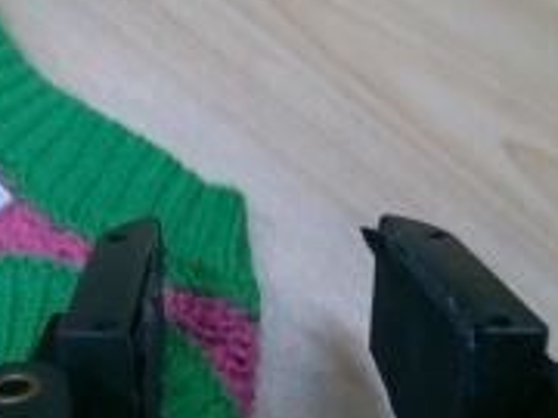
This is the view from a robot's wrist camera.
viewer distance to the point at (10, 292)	11.0 centimetres
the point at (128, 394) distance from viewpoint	6.5 centimetres
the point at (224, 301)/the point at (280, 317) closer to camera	the point at (224, 301)
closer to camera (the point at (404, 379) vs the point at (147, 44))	the point at (404, 379)
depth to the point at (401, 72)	15.2 centimetres
